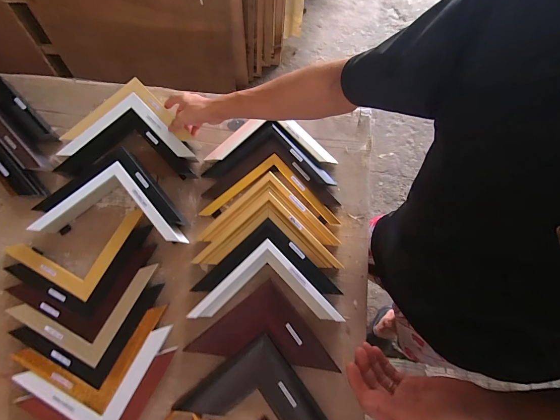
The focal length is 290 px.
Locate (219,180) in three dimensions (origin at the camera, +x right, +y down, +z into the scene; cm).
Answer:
(-12.8, -6.3, 59.8)

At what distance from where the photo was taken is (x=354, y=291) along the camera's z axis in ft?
1.87

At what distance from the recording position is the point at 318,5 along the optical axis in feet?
5.27

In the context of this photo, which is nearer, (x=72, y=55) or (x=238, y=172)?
(x=238, y=172)

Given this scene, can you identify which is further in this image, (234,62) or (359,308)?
(234,62)

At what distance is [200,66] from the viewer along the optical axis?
1.32m

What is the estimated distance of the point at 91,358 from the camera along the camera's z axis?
1.680ft

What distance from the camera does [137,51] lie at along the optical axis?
3.967ft

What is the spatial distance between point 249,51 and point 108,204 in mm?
1171

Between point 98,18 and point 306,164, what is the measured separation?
1.14 m

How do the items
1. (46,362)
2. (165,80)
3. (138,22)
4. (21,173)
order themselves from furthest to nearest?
(165,80) > (138,22) > (21,173) > (46,362)

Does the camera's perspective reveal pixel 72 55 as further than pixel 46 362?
Yes

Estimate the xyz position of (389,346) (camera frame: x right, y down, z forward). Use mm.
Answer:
(479, 596, 1316)

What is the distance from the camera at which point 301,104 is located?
0.45 metres

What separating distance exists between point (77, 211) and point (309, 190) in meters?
0.48

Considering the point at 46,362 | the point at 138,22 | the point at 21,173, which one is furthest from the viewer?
the point at 138,22

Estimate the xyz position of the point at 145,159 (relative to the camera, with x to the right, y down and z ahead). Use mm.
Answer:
(-296, -112, 614)

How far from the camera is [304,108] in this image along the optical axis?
1.464ft

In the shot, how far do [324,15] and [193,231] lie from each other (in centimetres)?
162.1

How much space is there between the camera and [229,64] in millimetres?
1389

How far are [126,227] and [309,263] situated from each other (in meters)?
0.37

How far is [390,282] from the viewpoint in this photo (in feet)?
1.99

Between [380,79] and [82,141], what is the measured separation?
0.59 metres
